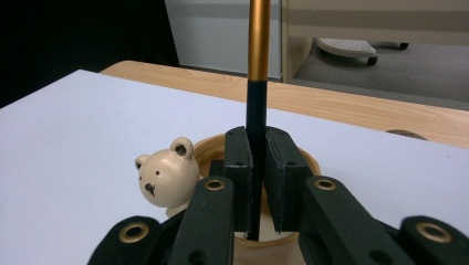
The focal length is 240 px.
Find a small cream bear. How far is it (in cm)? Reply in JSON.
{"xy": [168, 169], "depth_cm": 9.7}
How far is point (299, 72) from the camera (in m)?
1.620
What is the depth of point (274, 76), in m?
1.463
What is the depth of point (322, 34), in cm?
121.7
